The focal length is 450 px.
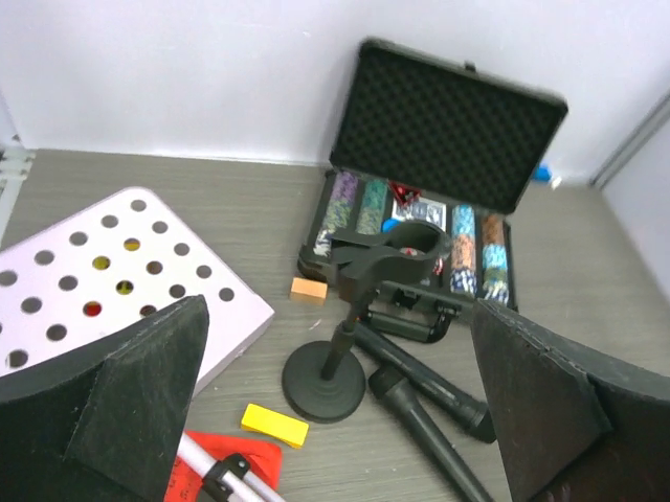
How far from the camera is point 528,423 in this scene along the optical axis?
103 mm

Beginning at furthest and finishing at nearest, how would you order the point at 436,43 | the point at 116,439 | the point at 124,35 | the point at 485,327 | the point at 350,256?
the point at 436,43, the point at 124,35, the point at 350,256, the point at 485,327, the point at 116,439

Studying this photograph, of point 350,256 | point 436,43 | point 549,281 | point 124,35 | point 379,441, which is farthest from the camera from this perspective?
point 549,281

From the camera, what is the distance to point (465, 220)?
0.744 metres

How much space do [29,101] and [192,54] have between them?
0.261 meters

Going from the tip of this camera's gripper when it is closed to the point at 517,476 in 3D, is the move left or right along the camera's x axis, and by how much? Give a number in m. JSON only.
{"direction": "right", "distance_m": 0.045}

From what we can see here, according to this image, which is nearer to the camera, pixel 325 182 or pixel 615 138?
pixel 325 182

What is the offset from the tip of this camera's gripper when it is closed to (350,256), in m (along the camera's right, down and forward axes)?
(0.012, -0.014, 0.219)

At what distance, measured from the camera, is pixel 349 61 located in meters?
0.716

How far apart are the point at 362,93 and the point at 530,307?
0.442m

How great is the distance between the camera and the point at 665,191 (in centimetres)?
87.2

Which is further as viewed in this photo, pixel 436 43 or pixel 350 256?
pixel 436 43

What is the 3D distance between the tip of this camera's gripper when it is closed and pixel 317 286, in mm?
508

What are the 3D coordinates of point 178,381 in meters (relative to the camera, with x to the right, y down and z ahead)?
(-0.043, 0.036, 0.124)

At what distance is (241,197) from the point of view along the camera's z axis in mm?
763

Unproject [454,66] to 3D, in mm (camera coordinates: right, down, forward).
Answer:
(179, -275, 667)

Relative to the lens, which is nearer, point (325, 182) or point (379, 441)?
point (379, 441)

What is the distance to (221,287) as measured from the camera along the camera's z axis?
0.594 m

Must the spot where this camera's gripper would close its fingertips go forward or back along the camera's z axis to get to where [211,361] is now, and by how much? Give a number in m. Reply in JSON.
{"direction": "forward", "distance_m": 0.392}

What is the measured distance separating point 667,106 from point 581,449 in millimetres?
1023

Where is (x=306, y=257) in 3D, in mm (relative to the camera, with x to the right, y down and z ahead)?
(-40, 10, 643)

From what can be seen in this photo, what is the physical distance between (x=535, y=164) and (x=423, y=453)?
0.482 meters

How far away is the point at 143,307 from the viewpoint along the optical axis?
551mm

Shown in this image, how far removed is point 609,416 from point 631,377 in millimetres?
13

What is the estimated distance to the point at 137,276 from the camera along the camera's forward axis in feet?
1.854

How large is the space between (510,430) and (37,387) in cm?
10.5

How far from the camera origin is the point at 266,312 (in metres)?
0.595
